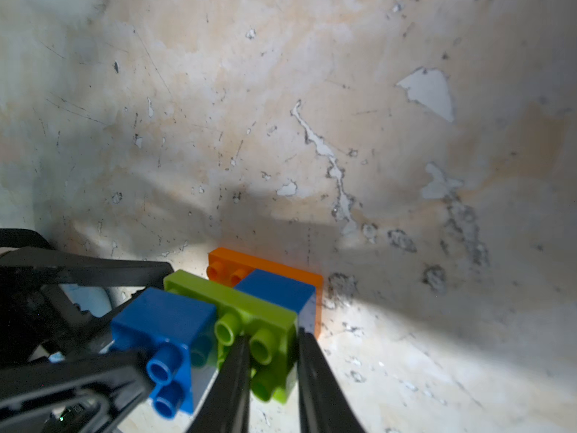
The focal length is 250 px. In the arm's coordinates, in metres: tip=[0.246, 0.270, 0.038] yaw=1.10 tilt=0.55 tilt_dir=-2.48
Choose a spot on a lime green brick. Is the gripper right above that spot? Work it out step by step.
Lime green brick: at (243, 307)
Spot straight below the gripper: (268, 347)
Offset right in the image ≈ -0.006 m
Offset up in the image ≈ 0.018 m
Image right, in the arm's axes = (cos(yaw), sin(yaw)) = (cos(1.10), sin(1.10)) = (0.454, 0.891)
Image up, in the arm's axes = (-sin(yaw), cos(yaw)) = (-0.891, 0.454)
Move = offset right · image right + offset up · image up = -0.006 · (0.454, 0.891) + 0.018 · (-0.891, 0.454) = (-0.019, 0.003) m
New position = tip + move = (0.246, 0.270) + (-0.019, 0.003) = (0.227, 0.273) m
Distance to move = √((-0.019)² + 0.003²) = 0.019 m
Lined up (within 0.02 m)? 0.019 < 0.02, so yes
